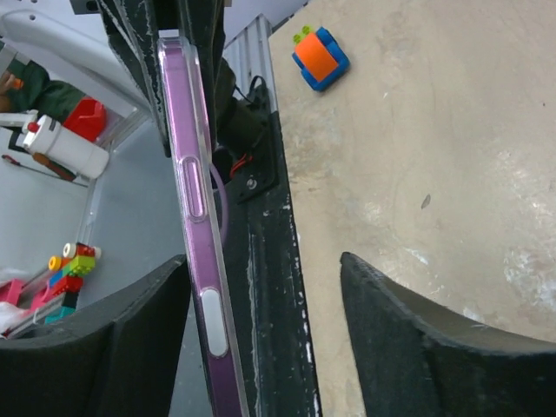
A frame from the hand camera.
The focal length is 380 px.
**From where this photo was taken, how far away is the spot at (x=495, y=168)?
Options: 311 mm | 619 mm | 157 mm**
311 mm

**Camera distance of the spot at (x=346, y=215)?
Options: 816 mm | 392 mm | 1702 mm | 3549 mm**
392 mm

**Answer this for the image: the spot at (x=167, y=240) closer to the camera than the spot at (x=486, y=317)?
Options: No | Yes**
No

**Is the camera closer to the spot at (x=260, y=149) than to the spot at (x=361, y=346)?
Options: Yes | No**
No

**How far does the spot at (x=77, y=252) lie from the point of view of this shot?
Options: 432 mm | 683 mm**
683 mm

